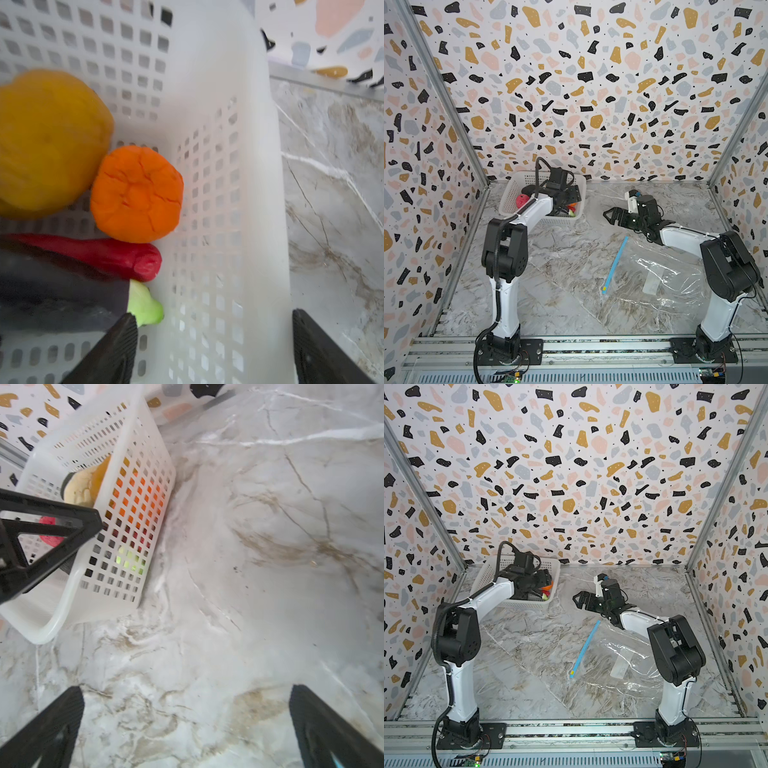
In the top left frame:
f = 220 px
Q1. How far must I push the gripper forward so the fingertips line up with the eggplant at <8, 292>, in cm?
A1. 0.9 centimetres more.

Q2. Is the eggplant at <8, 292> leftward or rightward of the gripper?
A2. Left, as far as I can tell.

